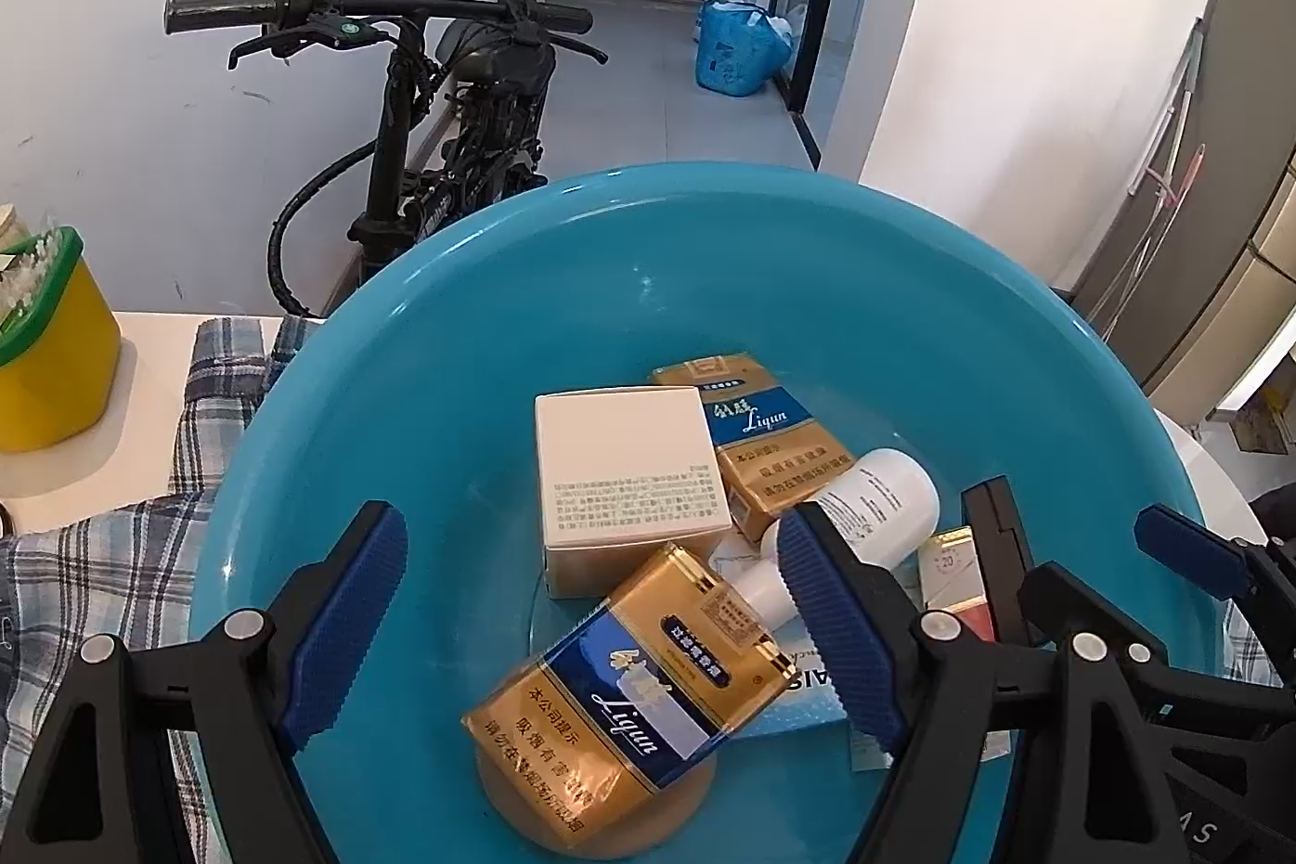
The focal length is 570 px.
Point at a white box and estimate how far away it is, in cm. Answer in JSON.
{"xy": [631, 471], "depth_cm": 17.9}
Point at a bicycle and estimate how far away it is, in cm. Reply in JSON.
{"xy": [389, 134], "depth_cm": 54.0}
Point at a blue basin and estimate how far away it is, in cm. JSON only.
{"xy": [1012, 332], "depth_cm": 20.3}
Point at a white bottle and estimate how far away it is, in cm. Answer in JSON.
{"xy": [873, 504], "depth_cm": 16.4}
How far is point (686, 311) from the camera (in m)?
0.25
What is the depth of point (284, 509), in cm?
13.0
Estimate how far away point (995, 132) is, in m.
1.10
